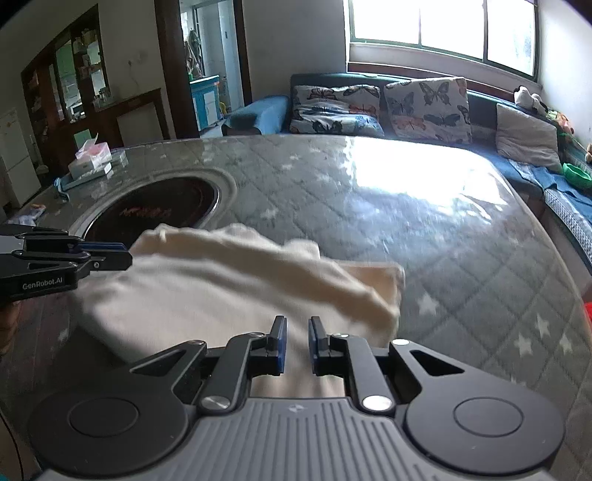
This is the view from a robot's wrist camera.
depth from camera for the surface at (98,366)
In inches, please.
7.2 in.

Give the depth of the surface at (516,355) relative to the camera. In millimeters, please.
163 mm.

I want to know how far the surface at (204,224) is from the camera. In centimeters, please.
33.4 cm.

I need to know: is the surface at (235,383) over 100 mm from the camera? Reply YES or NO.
NO.

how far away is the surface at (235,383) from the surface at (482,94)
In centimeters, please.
243.2 cm.

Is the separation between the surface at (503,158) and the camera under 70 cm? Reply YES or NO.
NO.

